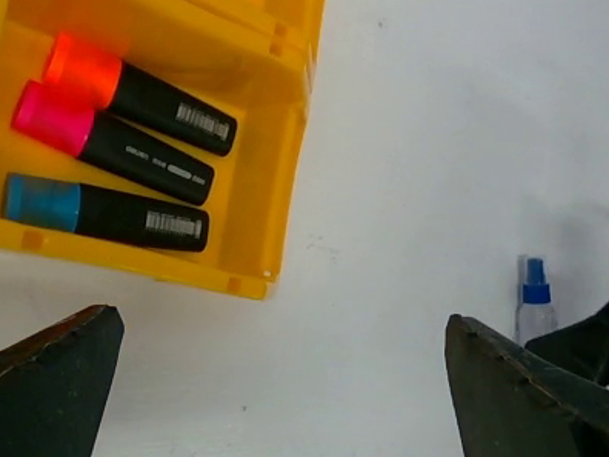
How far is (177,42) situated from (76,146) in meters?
0.070

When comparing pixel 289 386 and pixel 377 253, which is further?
pixel 377 253

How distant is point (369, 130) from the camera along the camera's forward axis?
427mm

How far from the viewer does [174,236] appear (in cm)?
32.2

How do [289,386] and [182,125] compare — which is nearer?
[182,125]

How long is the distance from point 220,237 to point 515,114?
310 millimetres

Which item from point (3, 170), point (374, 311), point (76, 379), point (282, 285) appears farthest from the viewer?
point (374, 311)

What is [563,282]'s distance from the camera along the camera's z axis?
570 mm

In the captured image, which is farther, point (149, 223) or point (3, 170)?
point (149, 223)

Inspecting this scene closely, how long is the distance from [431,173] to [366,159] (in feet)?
0.219

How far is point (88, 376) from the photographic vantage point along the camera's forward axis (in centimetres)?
13.1

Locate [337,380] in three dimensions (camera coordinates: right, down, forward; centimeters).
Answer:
(2.2, 10.3, 40.5)

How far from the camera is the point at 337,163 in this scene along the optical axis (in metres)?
0.409

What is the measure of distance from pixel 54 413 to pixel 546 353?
0.445 meters

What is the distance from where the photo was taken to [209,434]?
0.347m

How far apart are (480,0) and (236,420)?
1.258 feet

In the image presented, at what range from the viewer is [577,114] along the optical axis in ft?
1.931

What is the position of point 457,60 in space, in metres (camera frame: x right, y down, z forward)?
(0.121, -0.133, 0.485)

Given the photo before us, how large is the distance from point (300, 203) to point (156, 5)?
167mm

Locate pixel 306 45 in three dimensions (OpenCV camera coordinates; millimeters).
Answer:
(1, -90, 301)

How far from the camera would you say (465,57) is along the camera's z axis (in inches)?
19.29

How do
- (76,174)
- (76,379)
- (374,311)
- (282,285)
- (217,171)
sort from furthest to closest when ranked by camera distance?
(374,311), (282,285), (217,171), (76,174), (76,379)

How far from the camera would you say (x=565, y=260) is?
0.573 m
